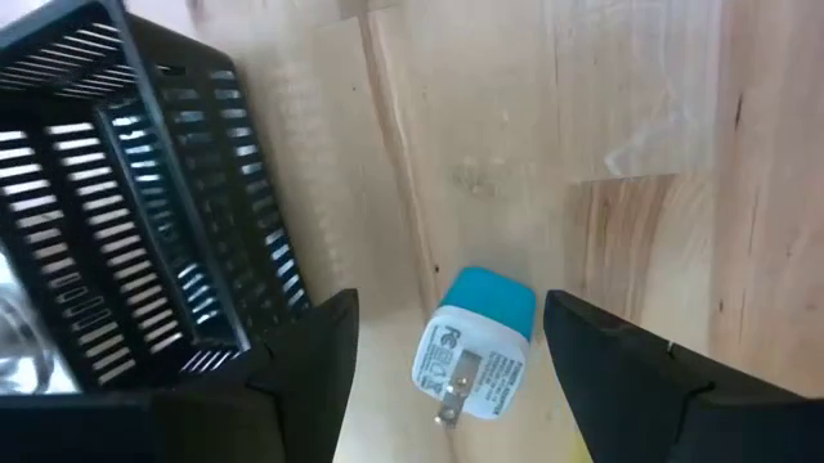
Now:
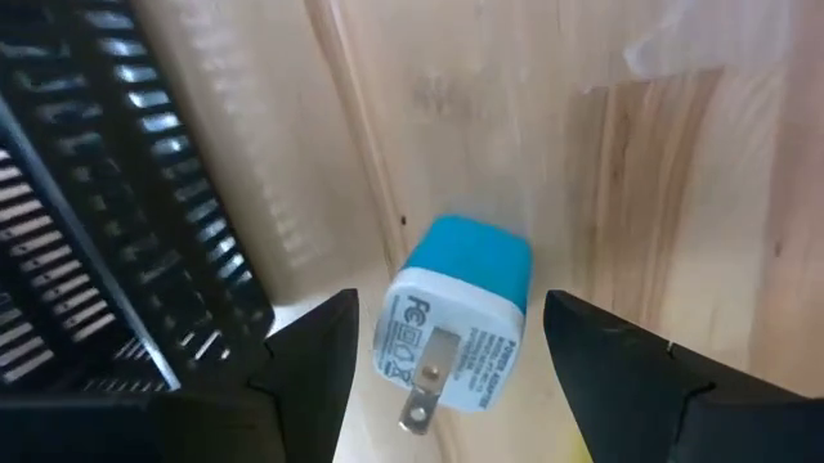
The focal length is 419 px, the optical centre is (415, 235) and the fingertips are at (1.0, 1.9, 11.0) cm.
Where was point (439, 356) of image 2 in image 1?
[465, 372]
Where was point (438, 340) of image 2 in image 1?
[465, 359]
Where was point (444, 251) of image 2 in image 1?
[470, 293]
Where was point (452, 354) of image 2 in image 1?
[475, 370]
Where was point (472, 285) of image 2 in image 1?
[491, 320]
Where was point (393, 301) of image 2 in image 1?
[433, 329]
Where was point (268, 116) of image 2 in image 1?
[337, 184]
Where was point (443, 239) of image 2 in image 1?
[469, 285]
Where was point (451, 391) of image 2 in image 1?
[472, 400]
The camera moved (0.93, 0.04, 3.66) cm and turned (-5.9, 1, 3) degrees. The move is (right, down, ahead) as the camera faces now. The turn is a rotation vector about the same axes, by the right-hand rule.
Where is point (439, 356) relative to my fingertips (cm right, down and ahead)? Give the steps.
Match in image 1: (465, 372)
Lens distortion: small
With the camera's turn undone = (465, 372) rotated by (5.9, -1, -3) degrees = (462, 323)
Shift in y = 323 - 356 = -33 px
Pixels from centre = 323 - 235 = 88 px
Depth = (focal length * move down - pixels from centre * move ahead) / shift = (419 * 0.04 - 88 * 3.66) / (-33) = (16.76 - 322.08) / (-33) = -305.32 / (-33) = 9.3 cm
Right of the camera = (x - centre x) * depth / focal length = (439 - 415) * 9.3 / 419 = 0.5 cm
Down from the camera = (y - centre y) * depth / focal length = (356 - 235) * 9.3 / 419 = 2.7 cm
Offset = (right, down, depth) - fingertips = (0.5, 2.7, 9.3) - (1.0, 1.9, 11.0) = (-0.5, 0.8, -1.7) cm
Between the fingers? yes
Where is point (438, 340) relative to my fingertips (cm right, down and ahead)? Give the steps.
Match in image 1: (465, 359)
Lens distortion: small
With the camera's turn undone = (465, 359) rotated by (5.9, -1, -3) degrees = (462, 311)
Shift in y = 311 - 340 = -29 px
Pixels from centre = 311 - 235 = 76 px
Depth = (focal length * move down - pixels from centre * move ahead) / shift = (419 * 0.04 - 76 * 3.66) / (-29) = (16.76 - 278.16) / (-29) = -261.4 / (-29) = 9.0 cm
Right of the camera = (x - centre x) * depth / focal length = (438 - 415) * 9.0 / 419 = 0.5 cm
Down from the camera = (y - centre y) * depth / focal length = (340 - 235) * 9.0 / 419 = 2.3 cm
Offset = (right, down, depth) - fingertips = (0.5, 2.3, 9.0) - (1.0, 1.9, 11.0) = (-0.5, 0.4, -2.0) cm
Between the fingers? yes
